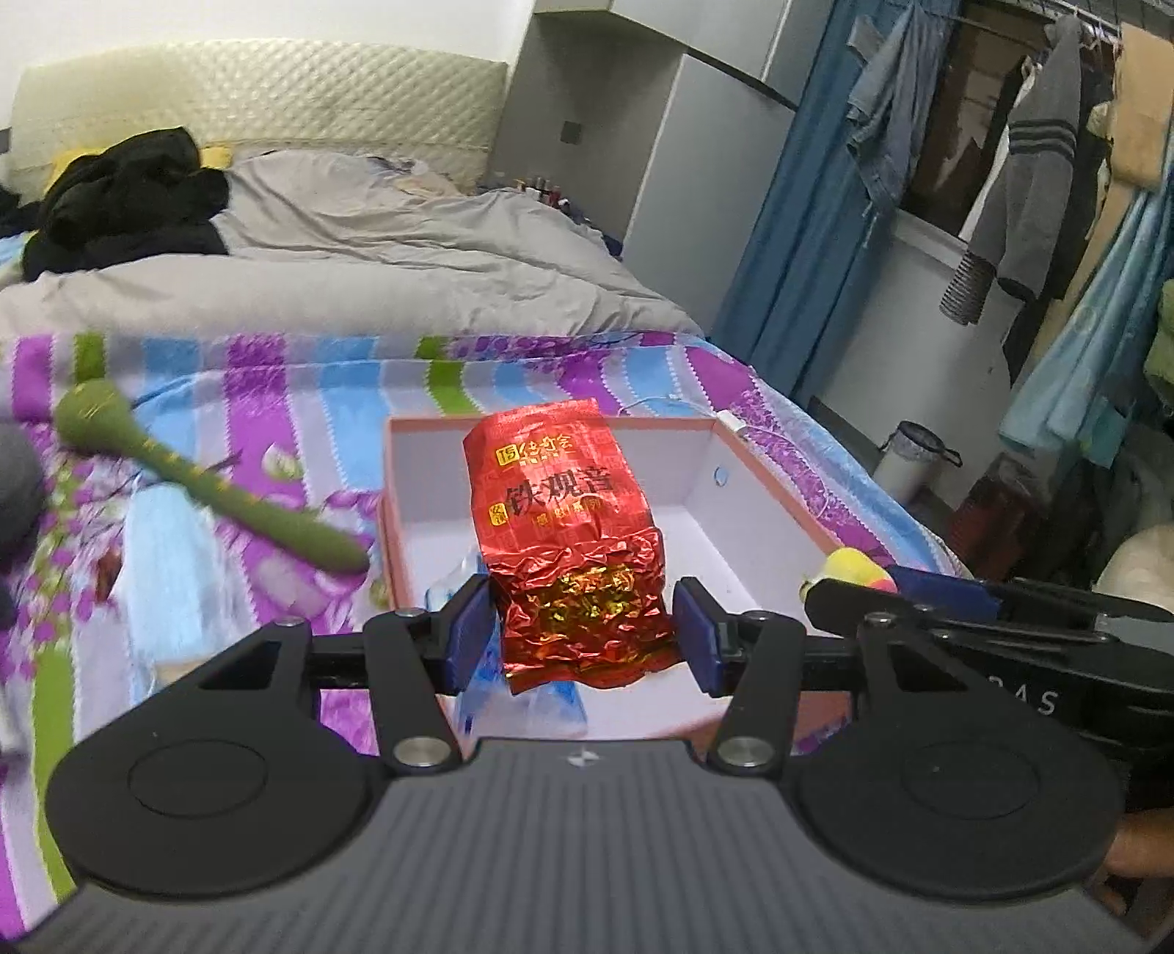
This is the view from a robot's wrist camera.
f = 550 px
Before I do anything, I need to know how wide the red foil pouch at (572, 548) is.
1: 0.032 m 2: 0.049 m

2

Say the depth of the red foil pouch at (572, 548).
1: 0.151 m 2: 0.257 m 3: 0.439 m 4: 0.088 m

1

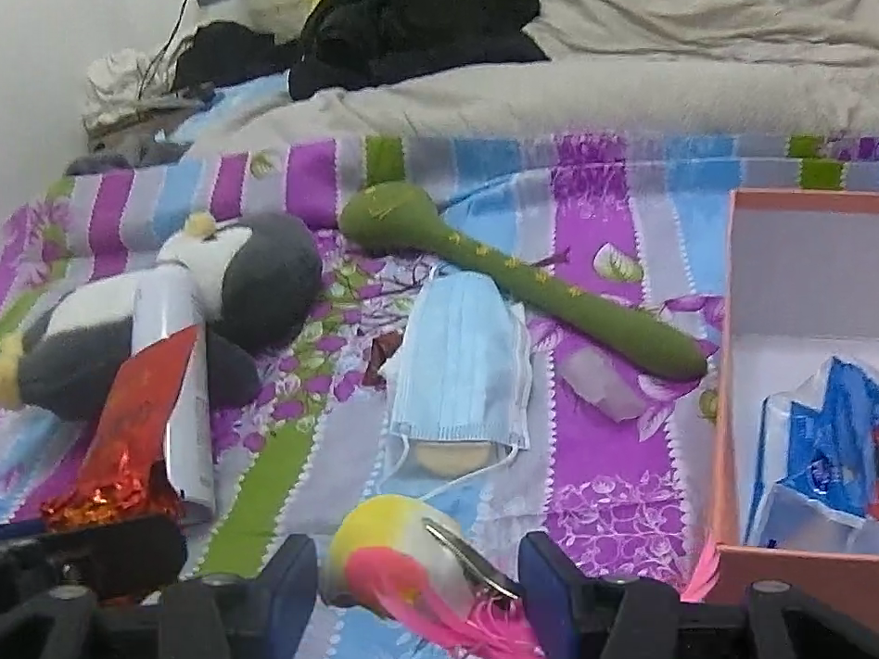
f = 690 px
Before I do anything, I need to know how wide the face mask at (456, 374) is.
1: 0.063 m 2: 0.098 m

2

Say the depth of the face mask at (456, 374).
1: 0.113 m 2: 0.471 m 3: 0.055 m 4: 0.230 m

2

